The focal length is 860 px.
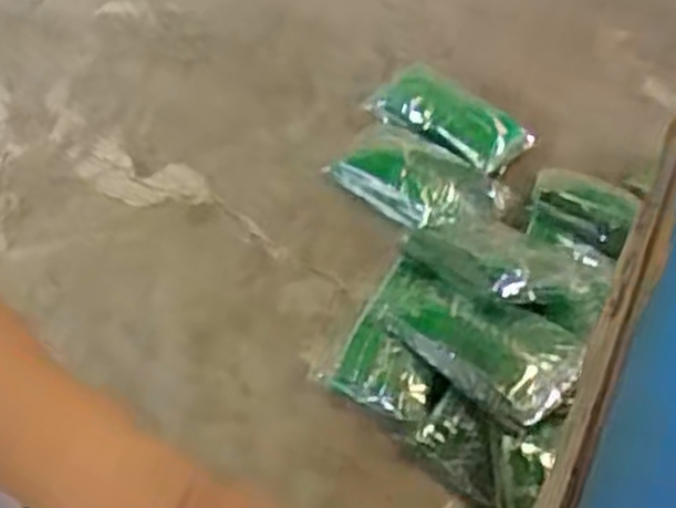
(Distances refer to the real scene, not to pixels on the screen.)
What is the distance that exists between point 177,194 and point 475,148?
1.693ft

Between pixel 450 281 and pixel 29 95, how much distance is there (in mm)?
913

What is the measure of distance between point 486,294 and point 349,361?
0.716 feet

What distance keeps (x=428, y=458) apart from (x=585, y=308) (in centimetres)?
31.5

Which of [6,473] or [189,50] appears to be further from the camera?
[189,50]

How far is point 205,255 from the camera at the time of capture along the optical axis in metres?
1.427

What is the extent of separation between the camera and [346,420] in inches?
49.82

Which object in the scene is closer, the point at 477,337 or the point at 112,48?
the point at 477,337

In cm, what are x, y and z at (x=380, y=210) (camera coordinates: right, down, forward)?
(7.0, -7.1, 143.6)

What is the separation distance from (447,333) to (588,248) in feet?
0.997

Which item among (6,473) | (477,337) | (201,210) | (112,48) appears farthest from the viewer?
(112,48)

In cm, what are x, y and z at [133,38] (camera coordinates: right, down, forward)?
(-39.6, -41.7, 166.2)

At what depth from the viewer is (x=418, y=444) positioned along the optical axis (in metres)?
1.173

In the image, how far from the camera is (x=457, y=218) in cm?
138.4

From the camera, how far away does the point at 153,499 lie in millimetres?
393

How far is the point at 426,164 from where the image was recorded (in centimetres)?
146.2

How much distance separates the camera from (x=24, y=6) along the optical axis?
5.443 ft

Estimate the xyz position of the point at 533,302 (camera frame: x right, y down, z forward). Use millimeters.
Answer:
(271, 68, 1203)

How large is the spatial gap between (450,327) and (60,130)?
82.6 cm

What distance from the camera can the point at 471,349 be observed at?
1168mm

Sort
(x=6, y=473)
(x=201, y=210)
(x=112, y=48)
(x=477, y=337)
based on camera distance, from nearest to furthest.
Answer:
(x=6, y=473) → (x=477, y=337) → (x=201, y=210) → (x=112, y=48)

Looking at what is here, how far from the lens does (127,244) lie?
1449 millimetres

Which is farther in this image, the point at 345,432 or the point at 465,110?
the point at 465,110
